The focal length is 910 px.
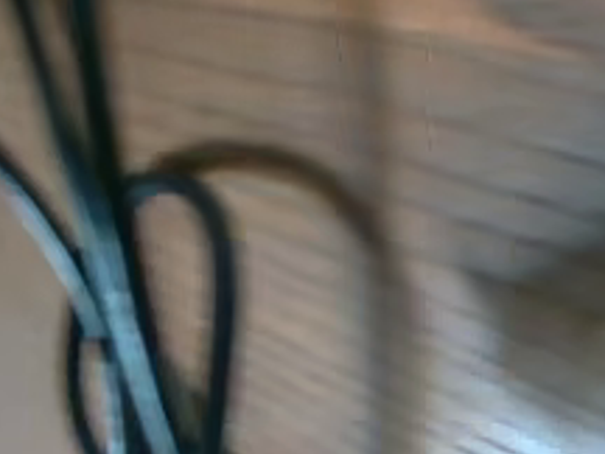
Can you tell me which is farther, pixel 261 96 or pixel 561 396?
pixel 261 96

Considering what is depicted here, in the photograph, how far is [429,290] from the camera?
11.6 cm

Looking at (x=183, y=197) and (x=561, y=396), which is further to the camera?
(x=183, y=197)

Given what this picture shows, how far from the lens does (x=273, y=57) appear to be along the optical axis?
0.419 ft

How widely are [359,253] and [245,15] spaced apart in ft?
0.123

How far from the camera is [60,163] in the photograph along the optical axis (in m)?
0.173

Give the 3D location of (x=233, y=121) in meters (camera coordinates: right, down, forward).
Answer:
(-0.010, -0.015, 0.136)

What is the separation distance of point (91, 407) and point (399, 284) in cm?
9.2

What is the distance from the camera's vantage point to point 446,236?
0.112m

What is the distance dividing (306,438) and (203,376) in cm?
2.5

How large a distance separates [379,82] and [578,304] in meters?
0.037

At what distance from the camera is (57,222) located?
178 millimetres

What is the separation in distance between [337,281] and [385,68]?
0.101 ft

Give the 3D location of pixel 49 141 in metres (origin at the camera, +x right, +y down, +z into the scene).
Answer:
(-0.048, -0.016, 0.175)

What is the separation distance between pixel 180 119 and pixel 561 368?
72 millimetres

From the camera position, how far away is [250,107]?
133 millimetres

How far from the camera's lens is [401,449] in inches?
4.92

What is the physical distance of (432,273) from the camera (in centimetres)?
11.5

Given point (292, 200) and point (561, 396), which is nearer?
point (561, 396)

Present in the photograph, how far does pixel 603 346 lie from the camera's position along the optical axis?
0.099m

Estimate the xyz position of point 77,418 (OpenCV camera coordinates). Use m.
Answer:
(-0.047, 0.041, 0.190)
